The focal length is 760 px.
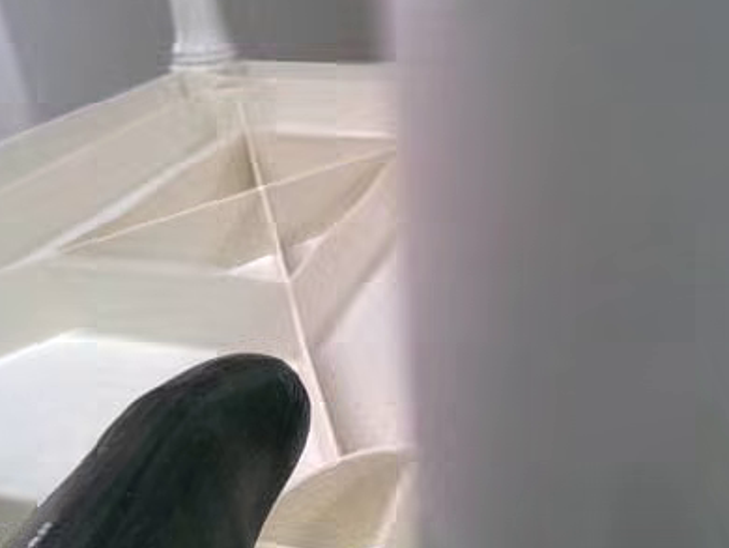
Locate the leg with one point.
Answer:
(643, 313)

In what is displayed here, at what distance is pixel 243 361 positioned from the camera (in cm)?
9.5

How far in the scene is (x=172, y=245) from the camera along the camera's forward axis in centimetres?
31.0

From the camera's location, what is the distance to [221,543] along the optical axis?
0.073 meters

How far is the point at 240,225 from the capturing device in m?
0.331

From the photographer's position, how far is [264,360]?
0.324ft

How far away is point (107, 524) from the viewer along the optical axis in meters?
0.063

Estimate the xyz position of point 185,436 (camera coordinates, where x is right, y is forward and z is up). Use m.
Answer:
(-0.017, 0.073, -0.015)

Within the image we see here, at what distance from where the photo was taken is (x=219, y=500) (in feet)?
0.244

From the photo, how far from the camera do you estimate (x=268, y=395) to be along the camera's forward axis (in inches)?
3.54

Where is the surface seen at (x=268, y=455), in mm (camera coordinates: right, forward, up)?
(-11, 87, -21)
